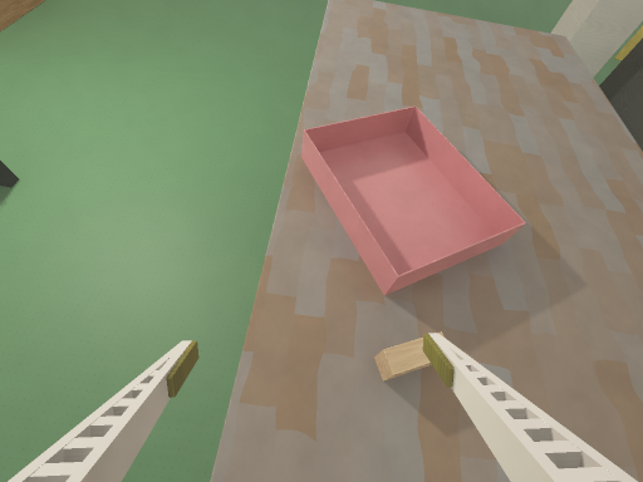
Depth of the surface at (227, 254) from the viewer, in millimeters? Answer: 1198 mm
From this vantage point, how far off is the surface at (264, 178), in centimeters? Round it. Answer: 142 cm
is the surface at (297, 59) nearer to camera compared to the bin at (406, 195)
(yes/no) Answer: No
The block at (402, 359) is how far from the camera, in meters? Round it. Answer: 0.36 m
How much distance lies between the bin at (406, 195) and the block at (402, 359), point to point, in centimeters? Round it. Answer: 30 cm
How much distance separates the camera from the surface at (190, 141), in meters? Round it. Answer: 1.50 m
